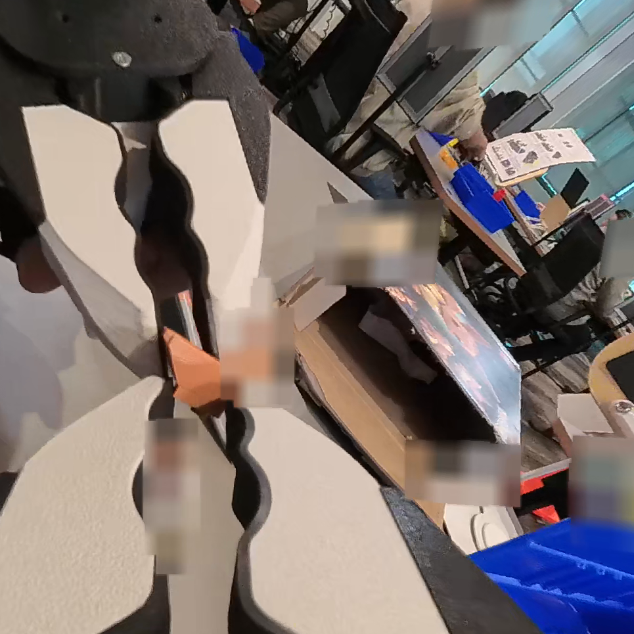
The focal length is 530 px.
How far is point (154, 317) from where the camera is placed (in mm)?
141

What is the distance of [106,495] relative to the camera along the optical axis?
0.081 m

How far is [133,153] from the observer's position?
0.193m

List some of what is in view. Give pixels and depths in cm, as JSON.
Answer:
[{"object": "open cardboard box", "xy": [357, 395], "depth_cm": 53.6}]

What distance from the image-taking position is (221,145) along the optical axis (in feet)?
0.593

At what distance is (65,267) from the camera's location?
0.142 metres

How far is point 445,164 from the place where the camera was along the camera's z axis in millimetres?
2931

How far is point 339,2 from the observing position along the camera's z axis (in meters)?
4.134

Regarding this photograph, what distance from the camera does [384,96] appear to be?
7.683ft
